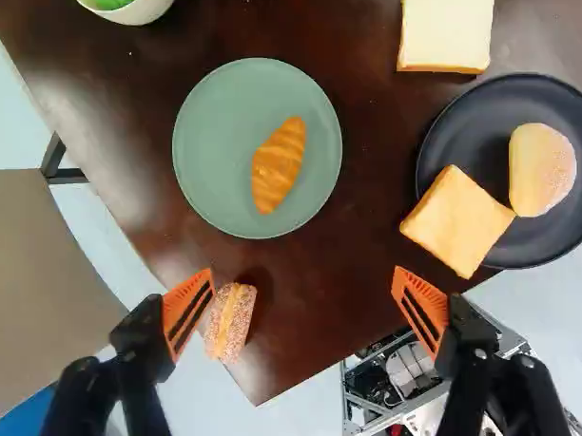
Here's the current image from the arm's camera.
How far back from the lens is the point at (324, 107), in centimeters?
Its depth is about 31.7 centimeters.
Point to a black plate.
(451, 134)
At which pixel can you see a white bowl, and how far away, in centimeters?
(142, 8), 31.4 centimeters
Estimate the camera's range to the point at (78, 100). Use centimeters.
Looks like 39.3 centimeters.
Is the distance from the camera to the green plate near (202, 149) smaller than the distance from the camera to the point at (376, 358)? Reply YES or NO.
YES
